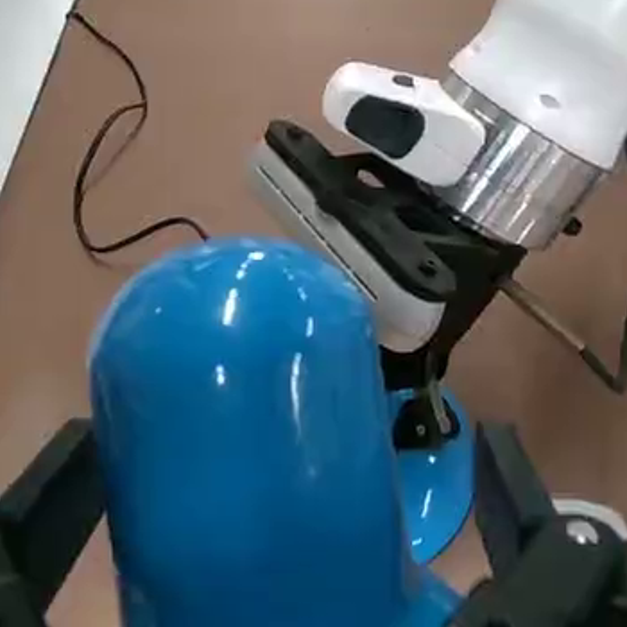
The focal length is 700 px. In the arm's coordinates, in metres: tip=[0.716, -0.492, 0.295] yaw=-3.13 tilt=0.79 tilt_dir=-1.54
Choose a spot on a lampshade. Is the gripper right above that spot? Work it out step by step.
Lampshade: pixel (239, 434)
Where the gripper would land: (292, 435)
Gap right in the image ≈ -0.006 m
Gap up in the image ≈ -0.012 m
Image right, in the arm's axes = (cos(yaw), sin(yaw)) = (cos(-3.13), sin(-3.13)) = (-1.000, -0.012)
Image up, in the arm's axes = (-sin(yaw), cos(yaw)) = (0.012, -1.000)
Move = gap right × image right + gap up × image up = -0.006 × (-1.000, -0.012) + (-0.012) × (0.012, -1.000) = (0.006, 0.012) m
New position = tip + move = (0.716, -0.492) + (0.006, 0.012) = (0.722, -0.480) m
Length of the move = √(0.006² + 0.012²) = 0.013 m
Lined up (within 0.02 m)? 0.013 < 0.02, so yes
